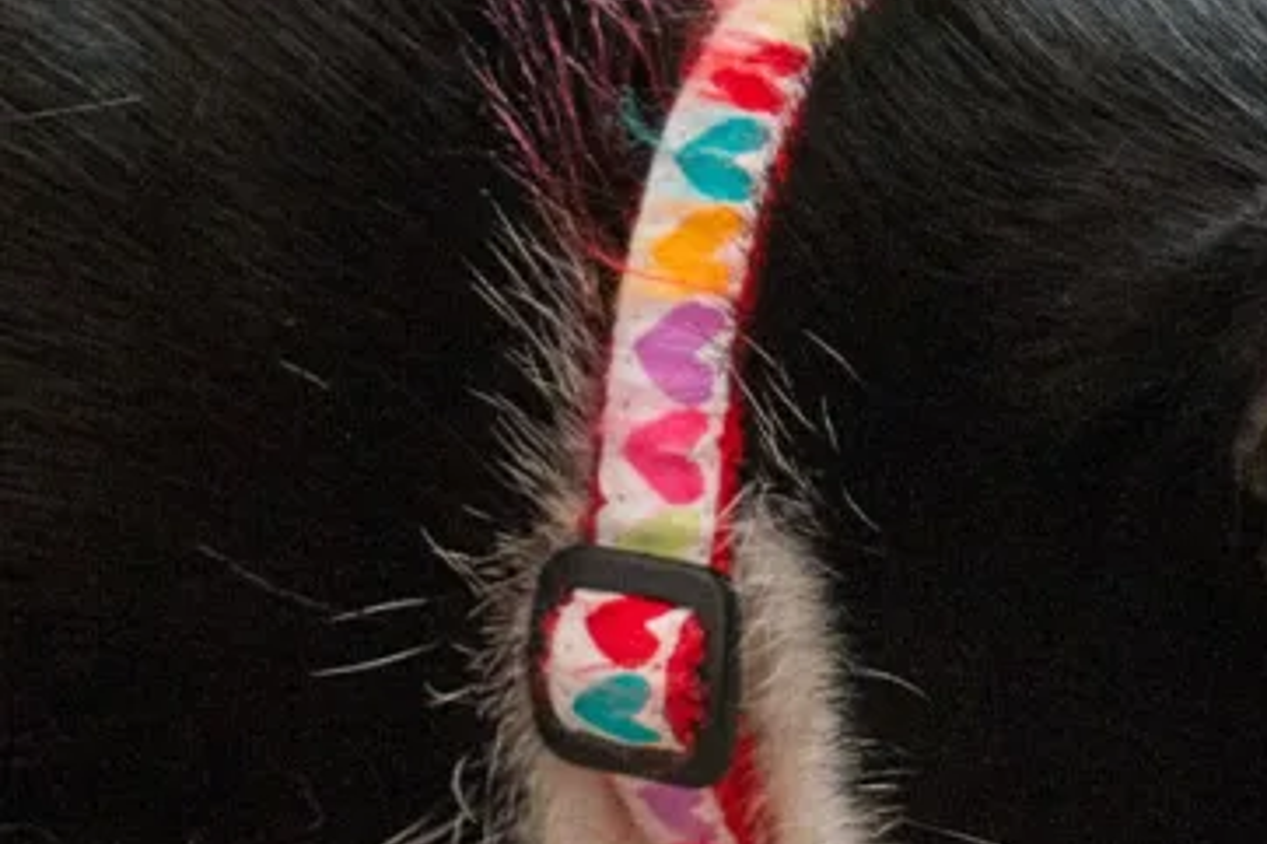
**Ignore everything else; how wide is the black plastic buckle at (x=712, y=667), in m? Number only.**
0.018

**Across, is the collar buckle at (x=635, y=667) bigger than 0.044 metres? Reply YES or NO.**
NO

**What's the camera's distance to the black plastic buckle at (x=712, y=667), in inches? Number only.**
14.1

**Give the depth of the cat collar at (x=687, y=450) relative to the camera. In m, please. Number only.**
0.360

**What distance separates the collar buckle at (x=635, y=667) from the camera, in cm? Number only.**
35.9

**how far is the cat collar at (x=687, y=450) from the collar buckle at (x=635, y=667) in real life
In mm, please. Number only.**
18

